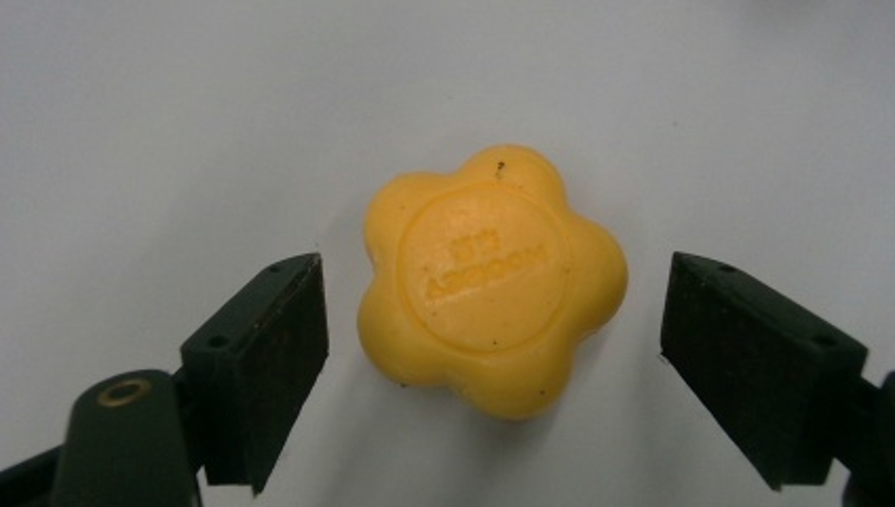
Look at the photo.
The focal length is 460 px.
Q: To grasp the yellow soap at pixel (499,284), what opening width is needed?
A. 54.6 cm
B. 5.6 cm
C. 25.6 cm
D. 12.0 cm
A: B
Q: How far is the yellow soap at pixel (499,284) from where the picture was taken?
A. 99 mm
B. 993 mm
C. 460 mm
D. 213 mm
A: A
